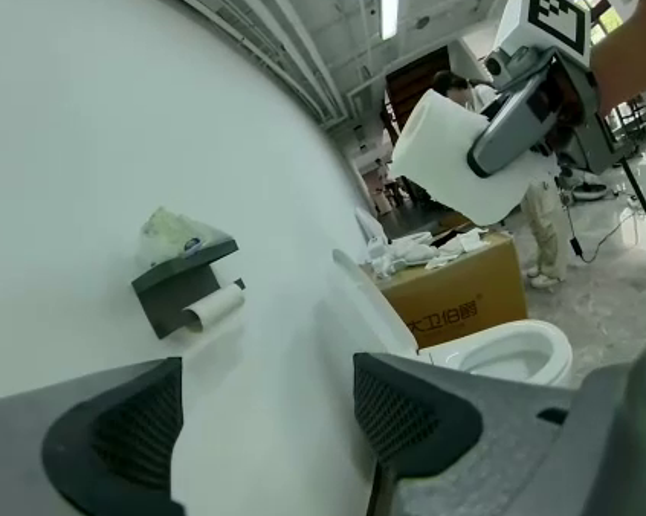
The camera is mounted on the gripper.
The depth of the holder at (182, 283) is 35.2 centimetres.
The distance between the camera and pixel (387, 58) comes out to 268.3 centimetres.
Of pixel (359, 60) and pixel (139, 107), the more remote from the camera is pixel (359, 60).
Measured in 3D, the distance from the holder at (182, 283) to pixel (158, 142) is 33.1 centimetres.
